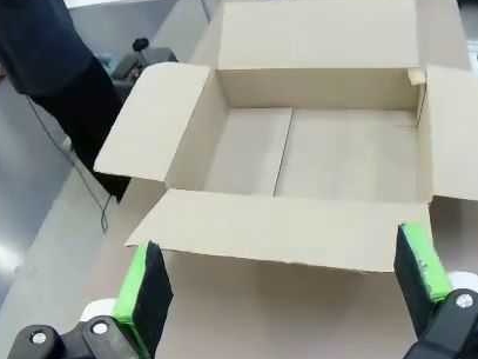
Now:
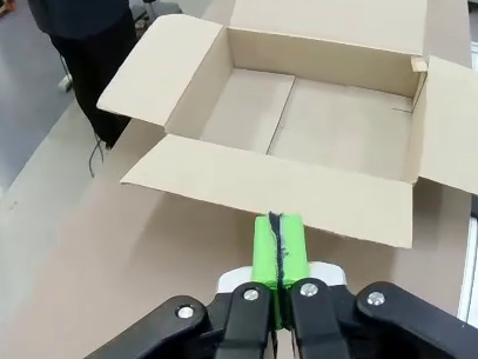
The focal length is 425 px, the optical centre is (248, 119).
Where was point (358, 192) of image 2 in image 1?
[372, 223]
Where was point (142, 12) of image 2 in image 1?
[135, 61]
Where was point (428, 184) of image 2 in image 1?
[444, 200]
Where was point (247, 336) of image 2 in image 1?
on the gripper
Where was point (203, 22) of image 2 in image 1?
[191, 67]
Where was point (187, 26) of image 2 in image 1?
[174, 74]
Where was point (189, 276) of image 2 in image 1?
[212, 330]
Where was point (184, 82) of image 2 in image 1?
[179, 133]
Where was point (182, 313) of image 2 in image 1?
on the gripper
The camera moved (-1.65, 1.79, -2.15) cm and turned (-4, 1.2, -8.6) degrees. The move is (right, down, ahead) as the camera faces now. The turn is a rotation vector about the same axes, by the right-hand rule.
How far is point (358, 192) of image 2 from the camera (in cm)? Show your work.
Match in image 1: (372, 223)
Lens distortion: too large to triangulate
Estimated depth ≈ 49.1 cm
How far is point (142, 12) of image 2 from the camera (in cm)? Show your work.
Match in image 1: (135, 61)
Lens distortion: small
With the camera's turn undone = (135, 61) rotated by (4, -1.2, 8.6) degrees = (136, 13)
Parallax in x = 136 - 142 = -6 px, too small to triangulate
Estimated depth ≈ 179.9 cm
